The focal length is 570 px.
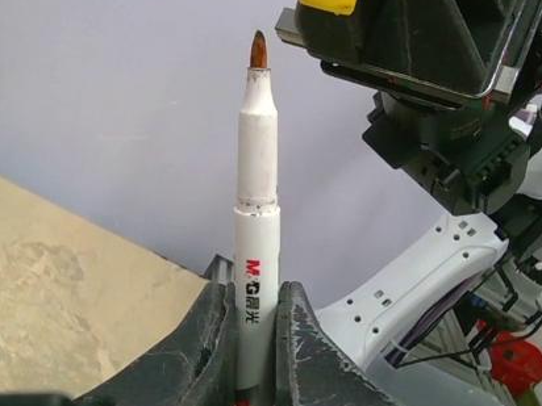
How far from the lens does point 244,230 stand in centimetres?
11.8

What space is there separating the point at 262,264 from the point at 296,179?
25.22 inches

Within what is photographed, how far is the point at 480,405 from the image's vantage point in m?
0.908

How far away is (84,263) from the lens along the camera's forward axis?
65.3 centimetres

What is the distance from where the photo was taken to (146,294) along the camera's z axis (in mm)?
671

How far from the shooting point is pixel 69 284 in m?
0.612

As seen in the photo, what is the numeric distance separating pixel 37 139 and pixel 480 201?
22.98 inches

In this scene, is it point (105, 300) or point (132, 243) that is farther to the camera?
point (132, 243)

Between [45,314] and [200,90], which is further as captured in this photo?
[200,90]

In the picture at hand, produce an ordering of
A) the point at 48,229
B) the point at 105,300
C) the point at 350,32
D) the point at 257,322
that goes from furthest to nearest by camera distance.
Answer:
1. the point at 48,229
2. the point at 105,300
3. the point at 350,32
4. the point at 257,322

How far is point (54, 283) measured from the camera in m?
0.603

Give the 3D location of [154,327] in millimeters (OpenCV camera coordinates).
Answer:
(-129, 139, 635)

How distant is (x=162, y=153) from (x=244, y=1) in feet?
0.707

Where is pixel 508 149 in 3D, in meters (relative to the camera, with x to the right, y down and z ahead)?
(0.124, -0.028, 0.291)

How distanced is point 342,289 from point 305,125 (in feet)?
0.874

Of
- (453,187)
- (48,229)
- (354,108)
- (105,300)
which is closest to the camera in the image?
(453,187)

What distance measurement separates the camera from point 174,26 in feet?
2.176

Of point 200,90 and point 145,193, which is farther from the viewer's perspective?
point 145,193

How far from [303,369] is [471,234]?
1.520 ft

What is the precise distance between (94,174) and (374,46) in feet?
2.085

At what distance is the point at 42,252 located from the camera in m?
0.629

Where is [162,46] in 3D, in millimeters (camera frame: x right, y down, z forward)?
(-128, -185, 673)

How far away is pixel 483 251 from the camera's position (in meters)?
0.505
